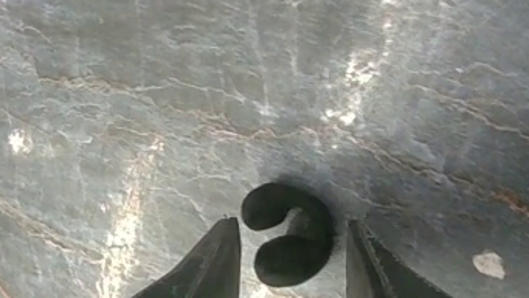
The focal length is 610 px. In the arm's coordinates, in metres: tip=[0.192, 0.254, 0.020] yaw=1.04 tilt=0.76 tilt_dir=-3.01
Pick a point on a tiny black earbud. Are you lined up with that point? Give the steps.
Tiny black earbud: at (298, 253)
Going straight down, the gripper lands at: (304, 227)
Offset right in the picture: about 0.000 m
Offset up in the picture: about -0.006 m
Picture right, in the arm's axes = (cos(yaw), sin(yaw)) = (cos(1.04), sin(1.04)) = (0.506, 0.862)
Picture up, in the arm's axes = (-sin(yaw), cos(yaw)) = (-0.862, 0.506)
Move = offset right * picture right + offset up * picture up = 0.000 * (0.506, 0.862) + (-0.006) * (-0.862, 0.506) = (0.005, -0.003) m
Target = tip + move = (0.192, 0.254) + (0.005, -0.003) = (0.197, 0.251) m
Distance to move = sqrt(0.005^2 + (-0.003)^2) = 0.006 m
Lined up (within 0.02 m)? 0.006 < 0.02, so yes
